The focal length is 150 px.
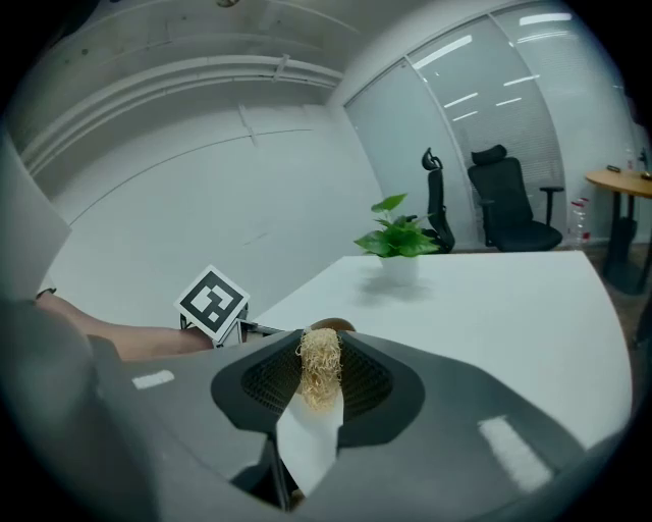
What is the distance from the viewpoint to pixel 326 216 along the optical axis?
1.726 metres

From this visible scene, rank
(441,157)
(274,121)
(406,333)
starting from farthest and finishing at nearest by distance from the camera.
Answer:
(274,121)
(441,157)
(406,333)

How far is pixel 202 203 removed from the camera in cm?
110.0

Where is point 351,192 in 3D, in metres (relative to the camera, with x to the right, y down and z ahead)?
(0.359, -0.835, 1.889)

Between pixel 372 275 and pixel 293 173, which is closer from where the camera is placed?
pixel 372 275

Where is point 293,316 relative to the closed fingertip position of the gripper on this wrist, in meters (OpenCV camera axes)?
(-0.091, 0.141, 0.373)

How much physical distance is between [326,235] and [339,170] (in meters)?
0.866

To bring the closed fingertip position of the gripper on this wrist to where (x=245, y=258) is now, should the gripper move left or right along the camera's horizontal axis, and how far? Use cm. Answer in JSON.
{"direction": "left", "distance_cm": 70.5}

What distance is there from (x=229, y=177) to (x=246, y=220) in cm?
44.5

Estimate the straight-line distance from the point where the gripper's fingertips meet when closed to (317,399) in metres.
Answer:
0.051

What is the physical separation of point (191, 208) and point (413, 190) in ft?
7.765

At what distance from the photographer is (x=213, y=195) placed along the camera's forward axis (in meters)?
1.149

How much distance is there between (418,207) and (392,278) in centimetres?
182.0

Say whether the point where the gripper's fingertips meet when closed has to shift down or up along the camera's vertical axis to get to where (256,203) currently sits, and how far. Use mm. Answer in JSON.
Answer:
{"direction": "up", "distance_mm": 561}

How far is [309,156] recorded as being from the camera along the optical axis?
162.2 centimetres

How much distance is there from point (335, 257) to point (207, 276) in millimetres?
1671

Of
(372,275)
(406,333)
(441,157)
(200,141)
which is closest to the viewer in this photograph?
(406,333)

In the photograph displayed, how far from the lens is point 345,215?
1850 millimetres

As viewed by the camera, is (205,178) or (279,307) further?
(205,178)

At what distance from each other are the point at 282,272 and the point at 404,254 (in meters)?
1.325

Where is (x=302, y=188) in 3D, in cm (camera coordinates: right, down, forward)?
(-23.8, -74.5, 158.3)

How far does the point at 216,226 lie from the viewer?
117.4 centimetres

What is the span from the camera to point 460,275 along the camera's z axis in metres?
0.297

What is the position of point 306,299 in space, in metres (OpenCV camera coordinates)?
(-0.066, 0.156, 0.556)

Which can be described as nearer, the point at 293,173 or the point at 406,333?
the point at 406,333

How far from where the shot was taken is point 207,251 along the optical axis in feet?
3.716

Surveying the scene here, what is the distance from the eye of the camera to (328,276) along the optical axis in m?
0.658
